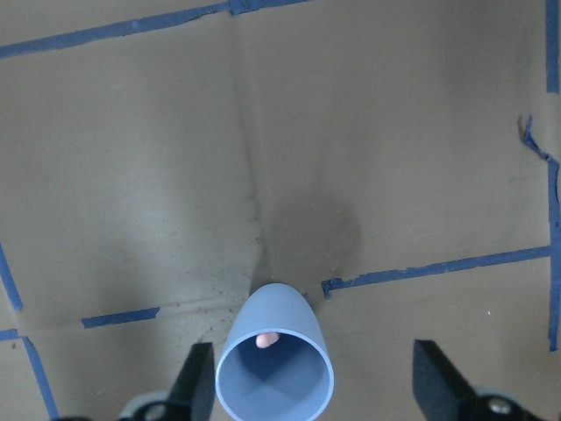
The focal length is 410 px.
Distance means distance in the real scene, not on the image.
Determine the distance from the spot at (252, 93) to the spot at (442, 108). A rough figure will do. 6 inches.
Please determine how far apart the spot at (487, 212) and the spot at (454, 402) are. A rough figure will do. 11 inches.
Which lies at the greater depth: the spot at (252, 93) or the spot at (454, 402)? The spot at (252, 93).
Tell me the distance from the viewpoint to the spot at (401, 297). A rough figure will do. 14 inches.
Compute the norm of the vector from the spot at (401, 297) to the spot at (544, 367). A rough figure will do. 6 inches.
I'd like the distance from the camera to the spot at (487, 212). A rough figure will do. 14 inches.
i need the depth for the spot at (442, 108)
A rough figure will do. 13 inches.
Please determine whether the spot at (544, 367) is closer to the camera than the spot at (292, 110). Nope.
